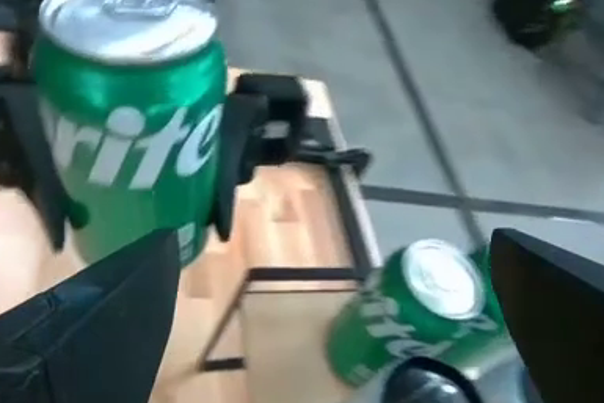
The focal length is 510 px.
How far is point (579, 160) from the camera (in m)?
2.659
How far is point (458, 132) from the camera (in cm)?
244.0
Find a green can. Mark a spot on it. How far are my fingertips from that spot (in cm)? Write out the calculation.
Where the fingertips would meet: at (349, 254), depth: about 10.9 cm
Green can: at (126, 54), depth: about 15.0 cm
Forward = object depth - fingertip depth = 15.0 - 10.9 = 4.1 cm
Right of the fingertips: about -6.2 cm
Down from the fingertips: about -5.2 cm
Straight-line distance = sqrt(forward^2 + right^2 + down^2) = sqrt(4.1^2 + (-6.2)^2 + (-5.2)^2) = 9.1 cm
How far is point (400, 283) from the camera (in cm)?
30.7
